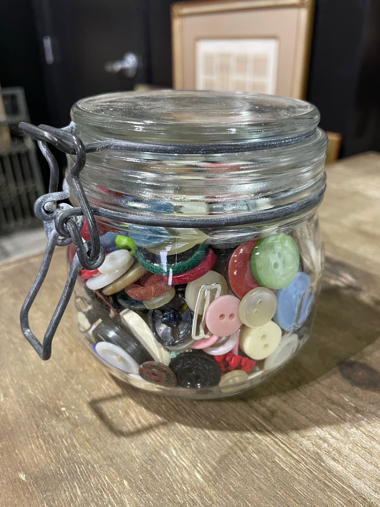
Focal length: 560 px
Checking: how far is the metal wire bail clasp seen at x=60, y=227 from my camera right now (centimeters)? The camera is 19.8 centimeters from the metal wire bail clasp seen at x=60, y=227.
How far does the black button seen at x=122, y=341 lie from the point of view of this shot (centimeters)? It's 21.9 centimeters away.
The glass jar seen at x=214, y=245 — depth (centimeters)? Approximately 21.1 centimeters.
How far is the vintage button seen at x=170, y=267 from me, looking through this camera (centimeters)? 20.8 centimeters, roughly.
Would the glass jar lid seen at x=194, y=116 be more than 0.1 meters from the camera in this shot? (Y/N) Y
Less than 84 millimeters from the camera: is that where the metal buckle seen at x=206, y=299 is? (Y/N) N
